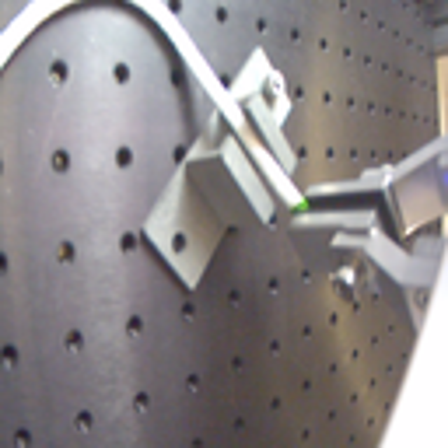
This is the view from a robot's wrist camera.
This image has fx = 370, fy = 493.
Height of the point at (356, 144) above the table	0.000 m
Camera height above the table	0.132 m
